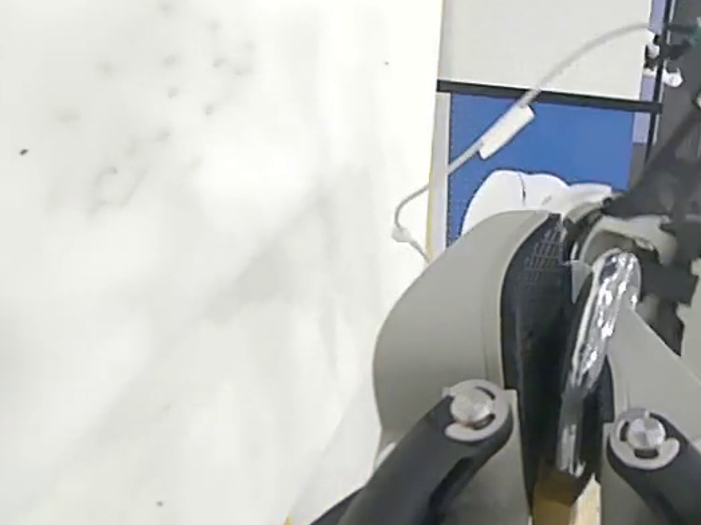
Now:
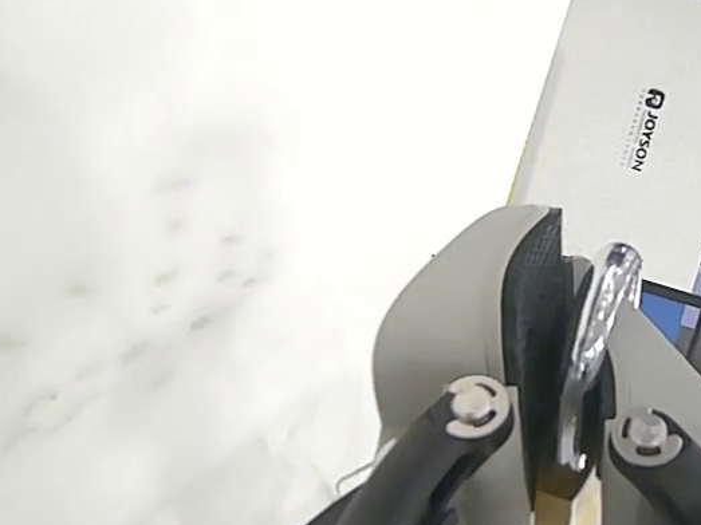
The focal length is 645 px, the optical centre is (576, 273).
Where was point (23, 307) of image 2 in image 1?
[68, 78]
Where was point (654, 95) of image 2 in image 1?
out of view
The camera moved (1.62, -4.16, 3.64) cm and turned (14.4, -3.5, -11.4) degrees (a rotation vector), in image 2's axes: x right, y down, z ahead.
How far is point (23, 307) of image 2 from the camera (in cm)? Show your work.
Same point in image 1: (68, 78)
Lens distortion: too large to triangulate
Depth by eye ≈ 14.9 cm
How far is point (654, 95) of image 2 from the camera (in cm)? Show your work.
Same point in image 1: out of view, so can't triangulate
Depth by eye ≈ 281.8 cm
